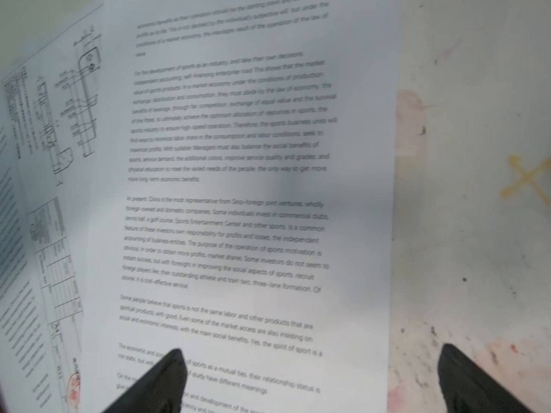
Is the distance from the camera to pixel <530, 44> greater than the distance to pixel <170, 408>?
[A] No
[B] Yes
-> [B] Yes
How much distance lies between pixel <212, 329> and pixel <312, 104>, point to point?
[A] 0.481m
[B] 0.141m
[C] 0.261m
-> [B] 0.141m
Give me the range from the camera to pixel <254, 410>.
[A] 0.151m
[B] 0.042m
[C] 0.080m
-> [A] 0.151m
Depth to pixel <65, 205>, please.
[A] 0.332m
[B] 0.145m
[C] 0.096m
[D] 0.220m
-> [D] 0.220m
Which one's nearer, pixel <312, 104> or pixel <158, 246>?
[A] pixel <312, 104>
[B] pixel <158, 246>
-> [A] pixel <312, 104>
